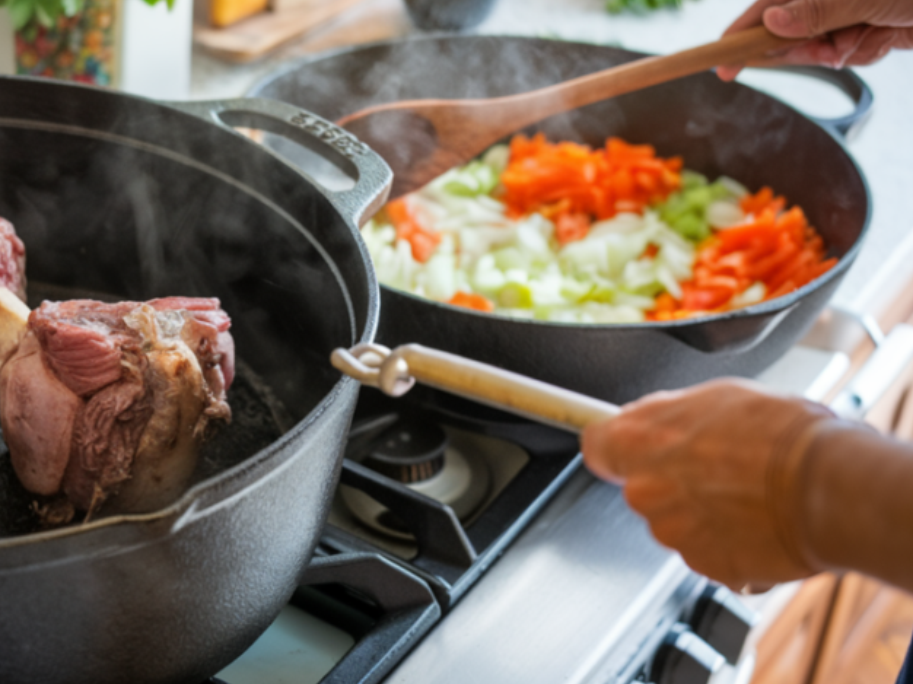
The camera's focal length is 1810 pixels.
> I'd like to know the width of the marbled meat located at (111, 397). Report lengths in inches.
About 3.2 in.
> Which is nearer to us in this shot, the marbled meat located at (111, 397) or the wooden spoon located at (496, 120)?
The marbled meat.
